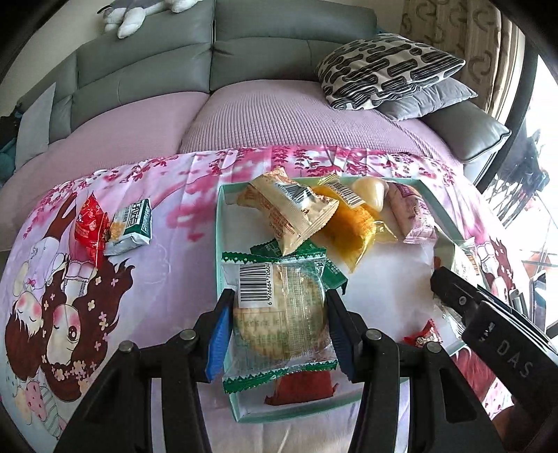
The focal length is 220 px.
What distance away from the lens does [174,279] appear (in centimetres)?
19.3

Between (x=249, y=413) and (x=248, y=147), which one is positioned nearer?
(x=249, y=413)

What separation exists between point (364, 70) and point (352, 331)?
1.925ft

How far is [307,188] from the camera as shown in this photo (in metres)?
0.182

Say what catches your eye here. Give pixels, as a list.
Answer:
- clear round cracker packet (279,314)
- tray (223,223)

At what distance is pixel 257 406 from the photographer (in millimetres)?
129

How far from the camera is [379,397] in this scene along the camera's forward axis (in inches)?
1.75

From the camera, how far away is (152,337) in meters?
0.157

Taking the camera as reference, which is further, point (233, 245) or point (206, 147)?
point (206, 147)

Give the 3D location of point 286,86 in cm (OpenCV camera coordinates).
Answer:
(2.8, -50.2, 56.7)

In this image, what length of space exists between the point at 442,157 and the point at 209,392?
68.1cm

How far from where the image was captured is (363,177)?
0.239 meters

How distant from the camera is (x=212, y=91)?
704 mm

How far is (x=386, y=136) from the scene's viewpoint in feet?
1.320

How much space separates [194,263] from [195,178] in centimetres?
13.8

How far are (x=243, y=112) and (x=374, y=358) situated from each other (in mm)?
508

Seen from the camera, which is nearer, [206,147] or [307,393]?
[307,393]

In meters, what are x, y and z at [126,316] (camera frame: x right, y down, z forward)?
(-0.151, 0.076, 0.165)
